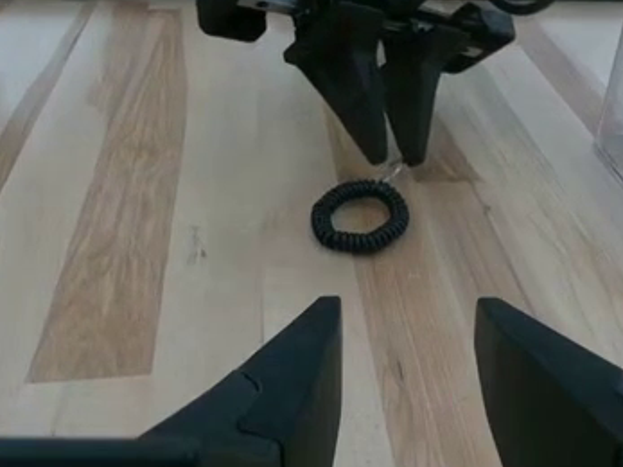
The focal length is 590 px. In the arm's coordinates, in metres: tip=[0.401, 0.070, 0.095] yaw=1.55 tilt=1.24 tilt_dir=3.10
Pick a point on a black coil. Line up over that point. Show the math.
Black coil: at (345, 241)
Where the gripper would land: below the picture
Error right in the picture ~ -0.008 m
Error up in the picture ~ 0.137 m
Picture right, in the arm's axes = (cos(yaw), sin(yaw)) = (cos(1.55), sin(1.55)) = (0.021, 1.000)
Picture up, in the arm's axes = (-sin(yaw), cos(yaw)) = (-1.000, 0.021)
Move = error right * picture right + error up * picture up = -0.008 * (0.021, 1.000) + 0.137 * (-1.000, 0.021) = (-0.137, -0.005) m
Target = tip + move = (0.401, 0.070) + (-0.137, -0.005) = (0.264, 0.065) m
Distance to move = sqrt((-0.137)**2 + (-0.005)**2) = 0.137 m
Lined up to begin with (within 0.02 m)? 0.137 >= 0.02, so no
